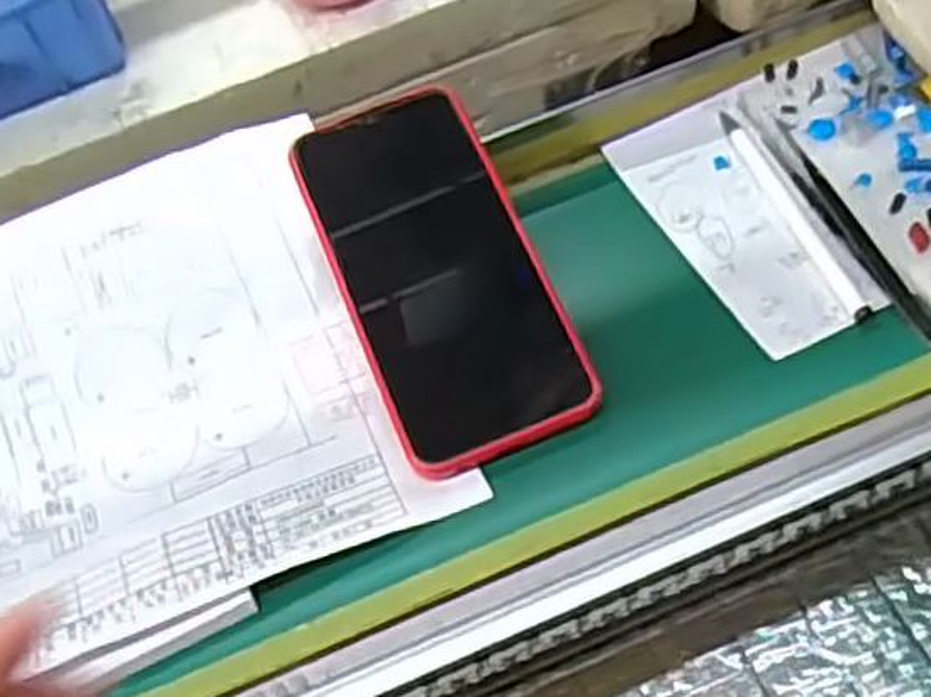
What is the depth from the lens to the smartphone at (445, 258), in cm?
43.7
